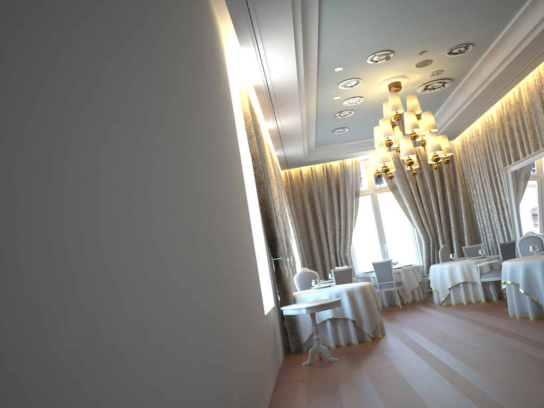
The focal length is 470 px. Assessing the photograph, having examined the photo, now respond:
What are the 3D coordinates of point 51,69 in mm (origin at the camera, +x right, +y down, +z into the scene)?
(-633, -385, 1354)

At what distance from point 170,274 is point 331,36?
5.29m

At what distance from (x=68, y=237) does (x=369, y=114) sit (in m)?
9.78

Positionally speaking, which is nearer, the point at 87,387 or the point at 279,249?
the point at 87,387

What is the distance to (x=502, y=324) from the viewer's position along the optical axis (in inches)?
265

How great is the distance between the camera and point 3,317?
3.18ft

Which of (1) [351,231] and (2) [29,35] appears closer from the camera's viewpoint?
(2) [29,35]

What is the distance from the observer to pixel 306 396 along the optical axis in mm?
4659

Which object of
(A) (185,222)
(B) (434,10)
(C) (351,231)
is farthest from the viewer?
(C) (351,231)

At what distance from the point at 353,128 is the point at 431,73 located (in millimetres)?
3053

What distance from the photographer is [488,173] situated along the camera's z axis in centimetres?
1156

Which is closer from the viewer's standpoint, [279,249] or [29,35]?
[29,35]

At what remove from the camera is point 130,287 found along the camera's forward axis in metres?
1.66

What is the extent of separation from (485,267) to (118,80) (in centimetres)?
922

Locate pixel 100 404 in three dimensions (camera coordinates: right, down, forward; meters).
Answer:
(-0.47, 0.55, 1.31)

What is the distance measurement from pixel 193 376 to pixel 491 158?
10.8m

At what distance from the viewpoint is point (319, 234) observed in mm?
13467

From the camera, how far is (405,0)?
5.91m

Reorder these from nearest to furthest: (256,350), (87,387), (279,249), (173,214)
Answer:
(87,387)
(173,214)
(256,350)
(279,249)

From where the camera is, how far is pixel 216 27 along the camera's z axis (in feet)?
18.2

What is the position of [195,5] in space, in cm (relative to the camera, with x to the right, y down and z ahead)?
(-69, -179, 425)

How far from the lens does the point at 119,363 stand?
1.47m

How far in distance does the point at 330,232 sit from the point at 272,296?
6.52 metres
